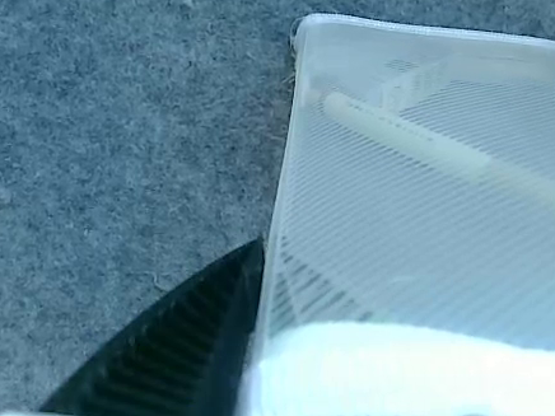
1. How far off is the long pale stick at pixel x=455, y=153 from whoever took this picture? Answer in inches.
The camera is 9.4 inches from the long pale stick at pixel x=455, y=153.
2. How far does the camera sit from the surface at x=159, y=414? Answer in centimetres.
Around 8.4 centimetres.
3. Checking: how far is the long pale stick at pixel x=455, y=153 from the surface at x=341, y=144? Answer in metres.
Just about 0.048 metres.
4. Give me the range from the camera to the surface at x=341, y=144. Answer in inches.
It's about 9.3 inches away.
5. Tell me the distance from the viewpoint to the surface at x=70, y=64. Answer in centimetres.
It's 26.2 centimetres away.
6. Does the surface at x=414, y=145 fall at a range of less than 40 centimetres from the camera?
yes
